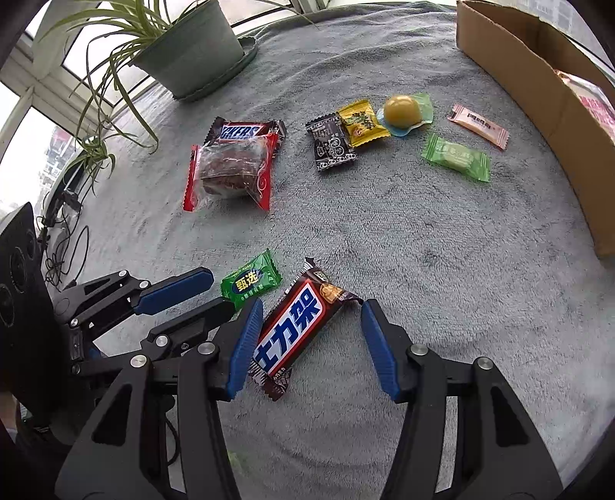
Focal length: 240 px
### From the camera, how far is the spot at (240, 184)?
About 14.3 centimeters from the camera.

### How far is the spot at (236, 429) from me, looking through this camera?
Approximately 11.9 centimeters.

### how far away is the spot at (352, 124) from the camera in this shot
It's 14.7 centimeters away.

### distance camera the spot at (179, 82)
Approximately 21.8 centimeters.

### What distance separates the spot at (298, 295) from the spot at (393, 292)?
It's about 4.9 centimeters.

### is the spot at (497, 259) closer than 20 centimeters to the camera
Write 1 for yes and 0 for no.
1

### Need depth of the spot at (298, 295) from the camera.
Its depth is about 11.3 centimeters.

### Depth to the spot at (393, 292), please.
It's roughly 11.7 centimeters from the lens.

